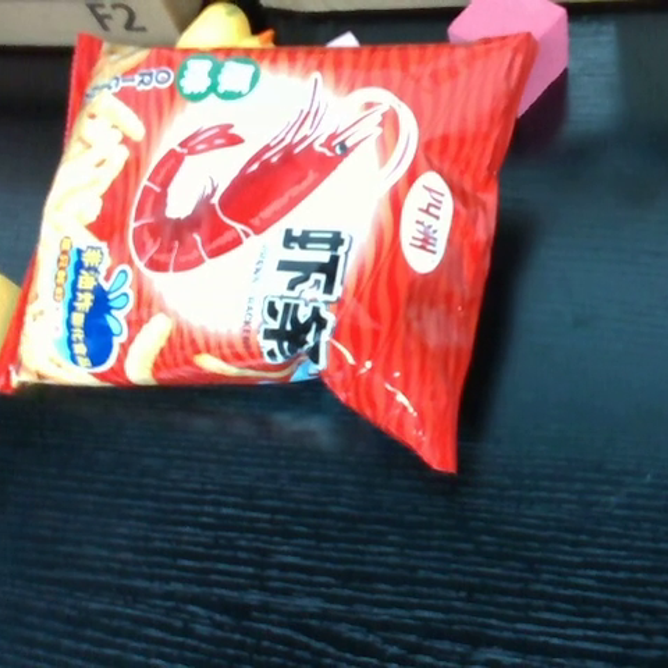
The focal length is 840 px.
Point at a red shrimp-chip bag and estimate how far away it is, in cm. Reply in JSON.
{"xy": [269, 235], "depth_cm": 29.5}
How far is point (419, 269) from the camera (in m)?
0.288
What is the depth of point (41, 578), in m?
0.337
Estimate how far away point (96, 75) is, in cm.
34.7
